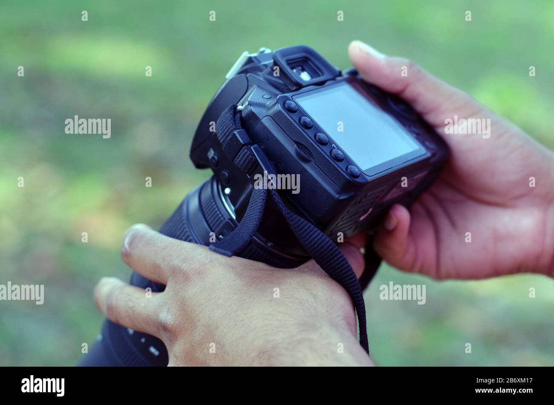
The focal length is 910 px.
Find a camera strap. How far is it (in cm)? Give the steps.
Pixel: (295, 223)
Endpoints: (216, 125), (367, 351)
Size in the image = sqrt((367 - 216)^2 + (351 - 125)^2) = 272 px
Actual size ≈ 12.7 cm
Depth = focal length * actual size / size in the image = 910 * 12.7 / 272 = 42.5 cm
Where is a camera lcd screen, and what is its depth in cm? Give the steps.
Pixel: (359, 126)
Endpoints: (306, 92), (408, 159)
Size in the image = sqrt((408 - 306)^2 + (159 - 92)^2) = 122 px
Actual size ≈ 6.3 cm
Depth = focal length * actual size / size in the image = 910 * 6.3 / 122 = 47.0 cm
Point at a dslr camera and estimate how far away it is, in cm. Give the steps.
Pixel: (305, 159)
Endpoints: (81, 364), (399, 79)
Size in the image = sqrt((399 - 81)^2 + (364 - 79)^2) = 427 px
Actual size ≈ 21.8 cm
Depth = focal length * actual size / size in the image = 910 * 21.8 / 427 = 46.5 cm
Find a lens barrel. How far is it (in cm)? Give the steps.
Pixel: (192, 229)
Endpoints: (102, 365), (234, 212)
Size in the image = sqrt((234 - 102)^2 + (365 - 212)^2) = 202 px
Actual size ≈ 10.7 cm
Depth = focal length * actual size / size in the image = 910 * 10.7 / 202 = 48.2 cm
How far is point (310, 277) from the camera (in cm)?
43.6
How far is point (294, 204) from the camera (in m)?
0.436
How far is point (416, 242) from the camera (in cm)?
59.1
